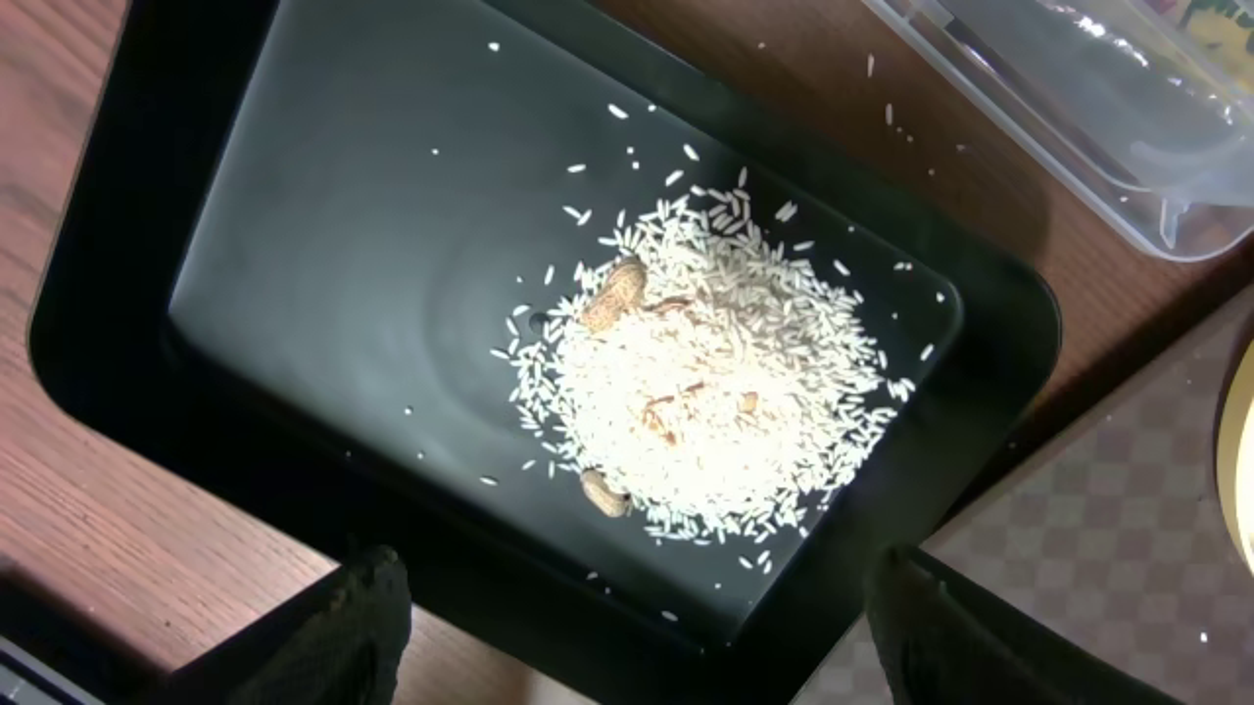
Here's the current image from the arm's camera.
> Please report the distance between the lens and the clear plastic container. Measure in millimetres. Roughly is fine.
about 186 mm
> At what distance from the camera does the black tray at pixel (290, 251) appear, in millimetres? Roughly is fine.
about 225 mm
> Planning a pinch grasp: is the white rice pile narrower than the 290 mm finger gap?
yes
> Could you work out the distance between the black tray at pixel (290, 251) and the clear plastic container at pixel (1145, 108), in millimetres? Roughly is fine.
about 278 mm
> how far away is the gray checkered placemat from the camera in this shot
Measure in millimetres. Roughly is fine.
about 224 mm
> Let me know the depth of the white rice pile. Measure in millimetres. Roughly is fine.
about 214 mm
